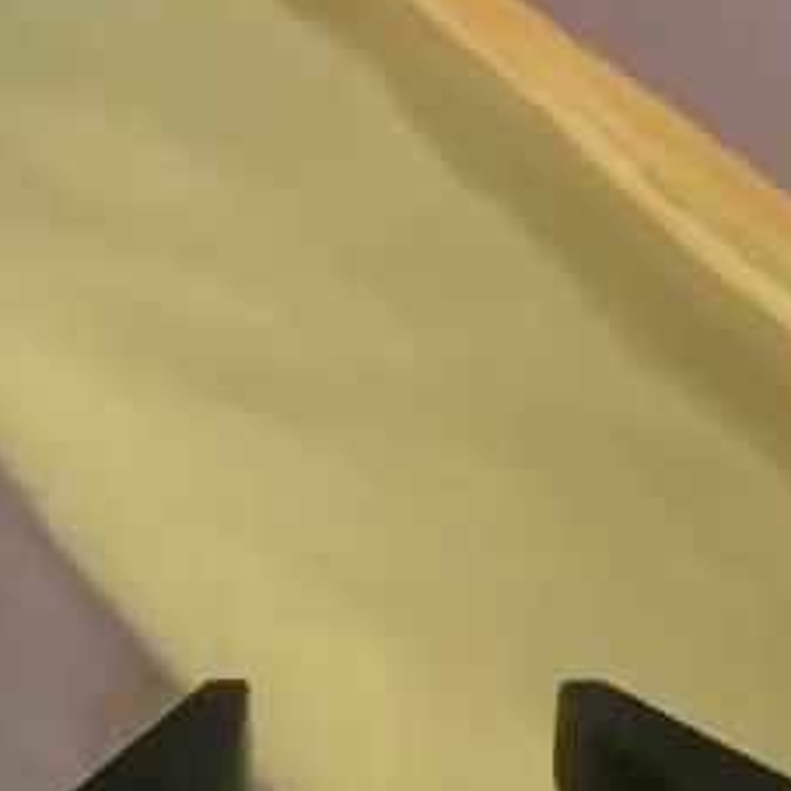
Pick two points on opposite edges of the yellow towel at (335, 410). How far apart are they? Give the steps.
Real size ≈ 14.9 cm
Edge pixels: (110, 595), (685, 125)
Size in pixels = √((685 - 110)² + (595 - 125)²) = 743 px
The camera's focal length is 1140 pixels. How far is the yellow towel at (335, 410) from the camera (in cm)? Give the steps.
Depth = focal length · real size / size in pixels = 1140 · 14.9 / 743 = 22.9 cm
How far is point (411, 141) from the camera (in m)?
0.213
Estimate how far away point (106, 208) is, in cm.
24.9
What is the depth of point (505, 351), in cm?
20.6
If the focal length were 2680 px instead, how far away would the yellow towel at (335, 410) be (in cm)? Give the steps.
Depth = focal length · real size / size in pixels = 2680 · 14.9 / 743 = 53.7 cm
